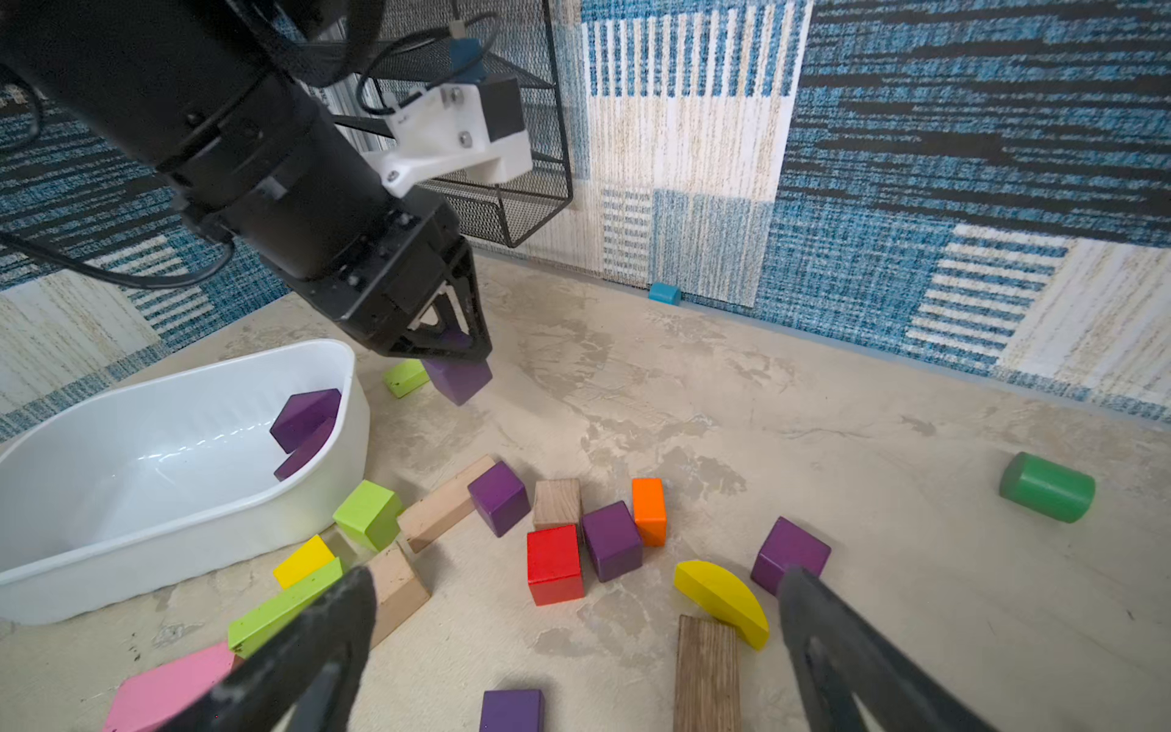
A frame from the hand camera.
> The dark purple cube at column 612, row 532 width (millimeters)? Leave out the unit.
32
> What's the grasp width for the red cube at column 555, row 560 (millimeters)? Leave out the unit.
31
